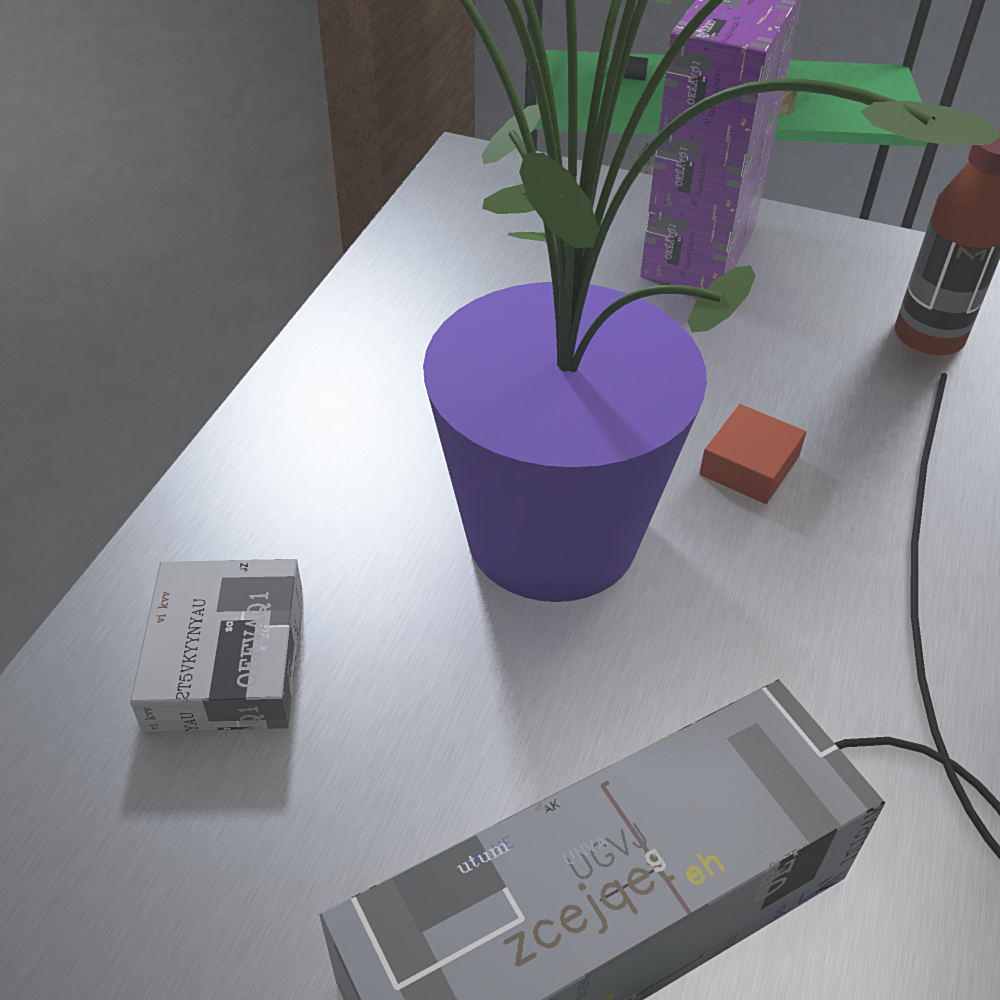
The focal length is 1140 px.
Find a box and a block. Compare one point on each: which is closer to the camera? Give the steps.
Box: pixel (219, 646), depth ≈ 56.1 cm
Block: pixel (752, 453), depth ≈ 66.8 cm
Depths: 56.1 < 66.8
Answer: box
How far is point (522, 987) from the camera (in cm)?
40.8
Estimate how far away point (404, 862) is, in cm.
51.6
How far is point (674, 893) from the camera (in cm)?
43.3
